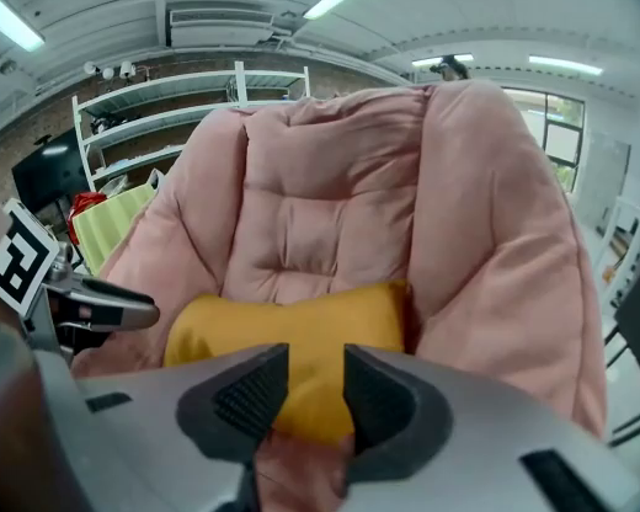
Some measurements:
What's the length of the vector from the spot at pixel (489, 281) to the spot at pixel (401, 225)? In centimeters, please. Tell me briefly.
I get 15.3 centimeters.
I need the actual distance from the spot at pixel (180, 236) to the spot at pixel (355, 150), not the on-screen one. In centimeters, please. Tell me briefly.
Best guess: 35.2 centimeters.
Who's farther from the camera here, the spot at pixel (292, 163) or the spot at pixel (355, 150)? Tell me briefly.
The spot at pixel (292, 163) sits farther back.
